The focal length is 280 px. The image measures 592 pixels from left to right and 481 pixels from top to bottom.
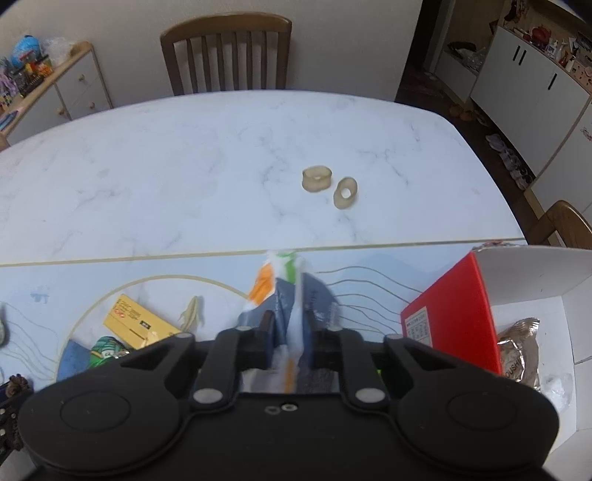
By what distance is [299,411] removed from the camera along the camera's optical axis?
5.3 centimetres

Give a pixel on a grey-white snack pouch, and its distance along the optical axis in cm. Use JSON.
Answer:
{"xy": [289, 296], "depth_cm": 13.2}

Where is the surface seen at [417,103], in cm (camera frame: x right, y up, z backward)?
(103.9, 122.8, -186.1)

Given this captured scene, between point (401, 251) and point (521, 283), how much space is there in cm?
12.8

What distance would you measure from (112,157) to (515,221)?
1.882ft

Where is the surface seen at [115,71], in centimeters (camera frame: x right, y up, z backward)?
(-71.1, 73.4, -76.3)

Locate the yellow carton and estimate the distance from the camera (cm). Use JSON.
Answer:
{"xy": [139, 322], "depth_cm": 17.7}

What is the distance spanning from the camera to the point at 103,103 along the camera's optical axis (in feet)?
2.691

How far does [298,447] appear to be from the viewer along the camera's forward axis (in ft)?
0.138

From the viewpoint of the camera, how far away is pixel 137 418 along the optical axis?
43 millimetres

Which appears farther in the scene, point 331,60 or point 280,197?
point 331,60

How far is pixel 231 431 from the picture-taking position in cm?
4.6

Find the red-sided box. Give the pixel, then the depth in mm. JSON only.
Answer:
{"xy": [454, 311], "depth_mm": 143}

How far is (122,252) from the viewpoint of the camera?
23.9cm

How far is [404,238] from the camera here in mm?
264

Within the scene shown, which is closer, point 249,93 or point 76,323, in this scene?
point 76,323

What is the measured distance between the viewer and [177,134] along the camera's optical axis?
328 millimetres

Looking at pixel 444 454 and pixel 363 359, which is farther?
pixel 363 359

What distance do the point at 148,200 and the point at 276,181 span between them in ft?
0.472

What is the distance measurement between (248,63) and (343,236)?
0.909 meters
